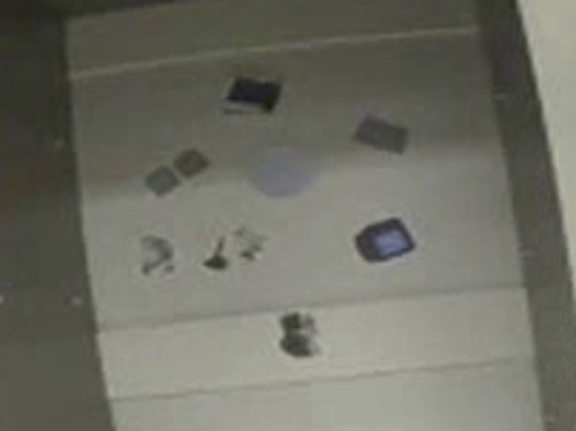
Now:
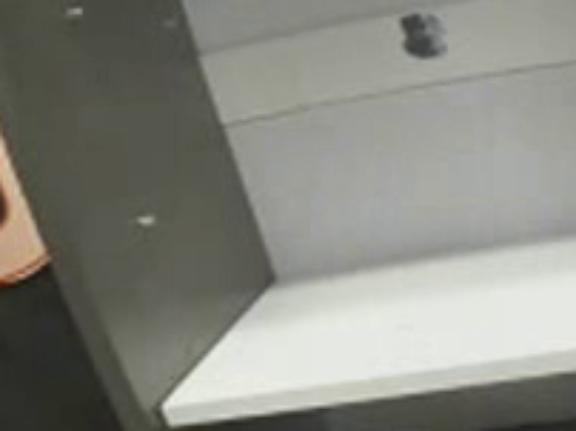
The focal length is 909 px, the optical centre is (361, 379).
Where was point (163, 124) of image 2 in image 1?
[56, 396]
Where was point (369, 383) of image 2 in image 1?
out of view
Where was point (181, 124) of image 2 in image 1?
[71, 395]
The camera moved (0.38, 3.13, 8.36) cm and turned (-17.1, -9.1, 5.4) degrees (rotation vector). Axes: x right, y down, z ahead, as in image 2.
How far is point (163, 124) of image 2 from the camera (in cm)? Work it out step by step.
Same point in image 1: (56, 396)
Lens distortion: too large to triangulate
Estimated depth ≈ 62.5 cm
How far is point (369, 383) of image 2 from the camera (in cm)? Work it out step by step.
Same point in image 1: out of view, so can't triangulate
Estimated depth ≈ 54.7 cm
